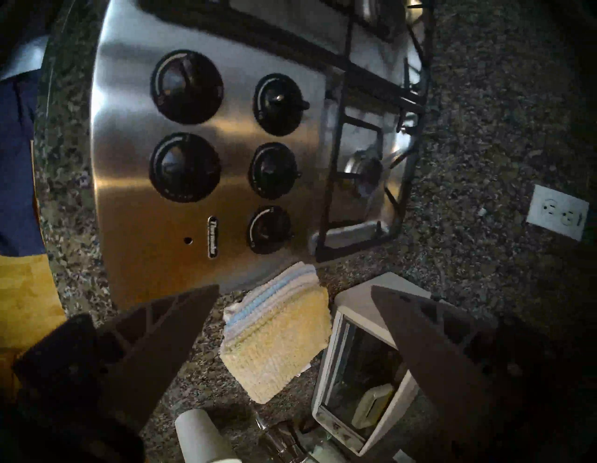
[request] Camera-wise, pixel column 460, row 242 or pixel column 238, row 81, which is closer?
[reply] pixel column 238, row 81
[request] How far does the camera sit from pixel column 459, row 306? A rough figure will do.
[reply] approximately 17 in
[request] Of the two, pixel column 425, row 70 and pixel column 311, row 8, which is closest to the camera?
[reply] pixel column 311, row 8
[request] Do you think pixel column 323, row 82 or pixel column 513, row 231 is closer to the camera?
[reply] pixel column 323, row 82
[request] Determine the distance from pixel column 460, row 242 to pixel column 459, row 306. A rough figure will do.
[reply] approximately 5 in
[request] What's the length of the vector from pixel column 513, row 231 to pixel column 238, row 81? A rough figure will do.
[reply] approximately 20 in
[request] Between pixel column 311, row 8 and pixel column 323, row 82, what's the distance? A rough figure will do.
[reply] approximately 3 in
